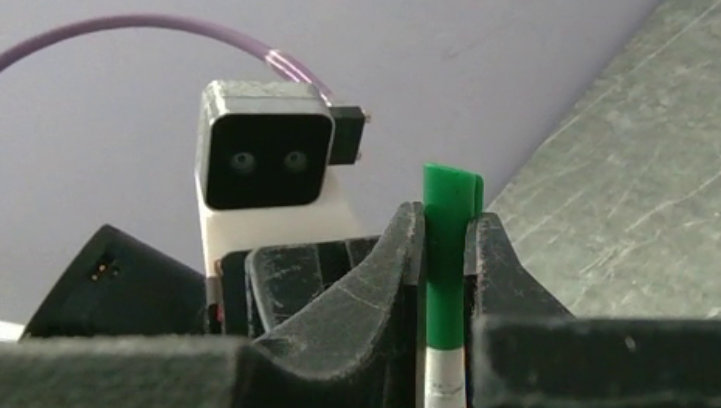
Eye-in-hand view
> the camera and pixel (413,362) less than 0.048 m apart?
Nope
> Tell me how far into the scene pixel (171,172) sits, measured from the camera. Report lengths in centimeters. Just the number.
72.8
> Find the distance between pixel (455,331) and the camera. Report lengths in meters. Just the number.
0.137
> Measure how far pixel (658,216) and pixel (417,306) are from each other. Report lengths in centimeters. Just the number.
47.8
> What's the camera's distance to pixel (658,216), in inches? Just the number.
21.1
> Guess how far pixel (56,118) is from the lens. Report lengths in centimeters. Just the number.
69.3
